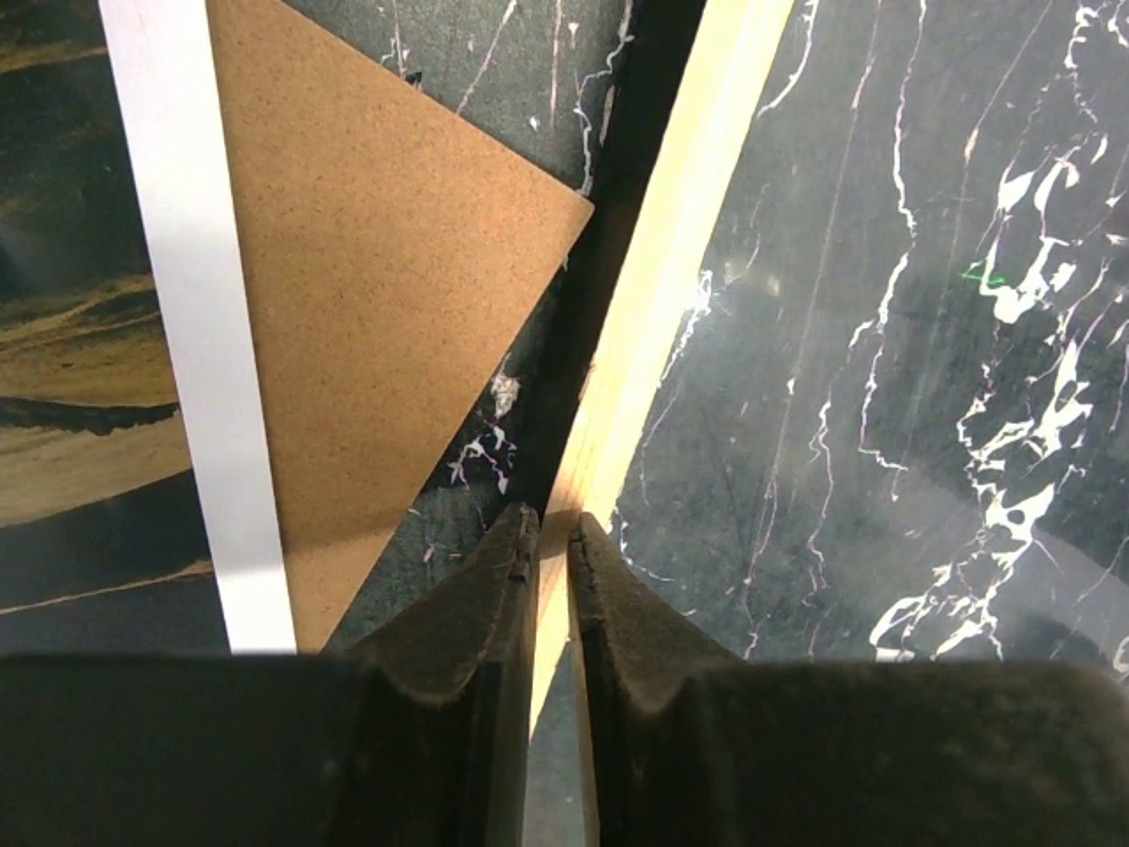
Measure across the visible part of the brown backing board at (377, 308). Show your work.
Real size ~ 5.0 cm
Opposite edges: (250, 326), (544, 286)
Size in pixels = sqrt((544 - 250)**2 + (326 - 286)**2) = 297 px
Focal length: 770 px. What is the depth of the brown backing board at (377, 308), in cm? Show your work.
Depth = focal length * real size / size in pixels = 770 * 5.0 / 297 = 13.0 cm
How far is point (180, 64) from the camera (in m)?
0.10
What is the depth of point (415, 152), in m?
0.12
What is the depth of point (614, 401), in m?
0.15
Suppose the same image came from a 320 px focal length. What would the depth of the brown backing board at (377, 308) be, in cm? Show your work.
Depth = focal length * real size / size in pixels = 320 * 5.0 / 297 = 5.4 cm
